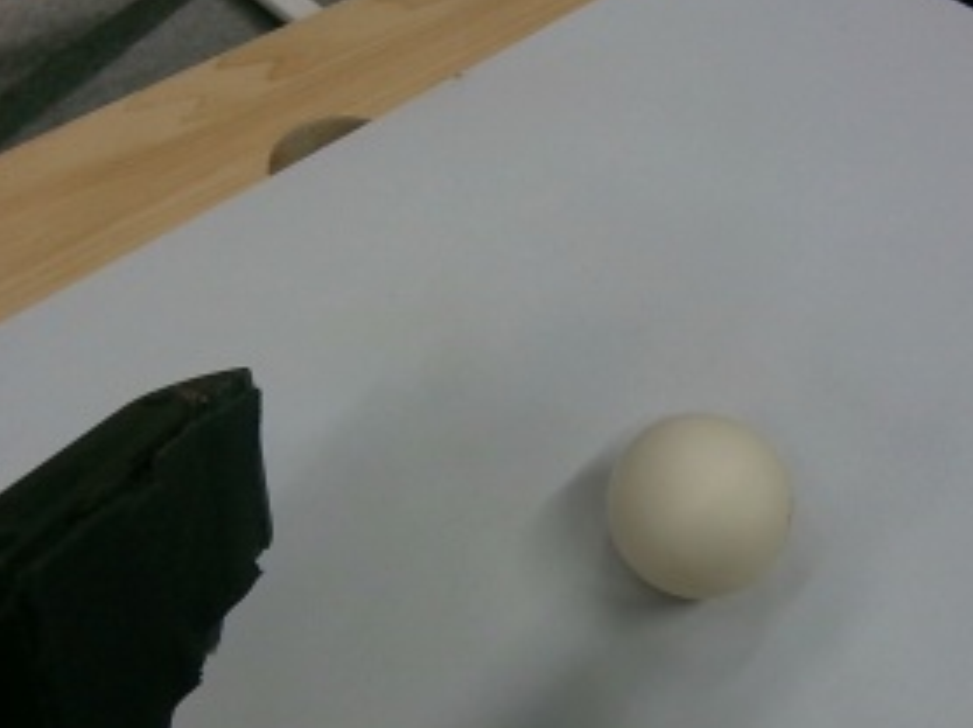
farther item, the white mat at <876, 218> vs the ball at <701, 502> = the white mat
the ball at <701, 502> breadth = 3.9 cm
